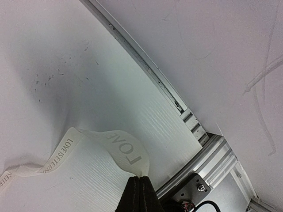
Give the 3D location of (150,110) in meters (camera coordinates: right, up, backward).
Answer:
(0.021, -0.007, -0.261)

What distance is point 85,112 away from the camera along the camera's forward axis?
242 mm

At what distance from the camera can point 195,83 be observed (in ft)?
0.712

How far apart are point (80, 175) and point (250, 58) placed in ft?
0.976

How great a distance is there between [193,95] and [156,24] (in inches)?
5.18

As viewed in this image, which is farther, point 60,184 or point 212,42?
point 60,184

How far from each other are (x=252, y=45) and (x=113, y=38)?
216 mm

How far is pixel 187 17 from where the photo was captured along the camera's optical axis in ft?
0.448

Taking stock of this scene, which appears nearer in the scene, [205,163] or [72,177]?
[72,177]

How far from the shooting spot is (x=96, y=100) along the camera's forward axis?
24.5cm

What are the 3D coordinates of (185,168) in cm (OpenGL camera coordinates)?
(9.3, -12.1, -27.1)

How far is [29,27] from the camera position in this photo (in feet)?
0.711

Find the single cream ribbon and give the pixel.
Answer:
(126, 152)

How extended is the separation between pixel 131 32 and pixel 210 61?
152 mm

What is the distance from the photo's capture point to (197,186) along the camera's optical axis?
26.2cm

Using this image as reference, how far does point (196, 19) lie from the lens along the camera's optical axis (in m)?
0.130

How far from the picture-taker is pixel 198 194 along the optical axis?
264mm
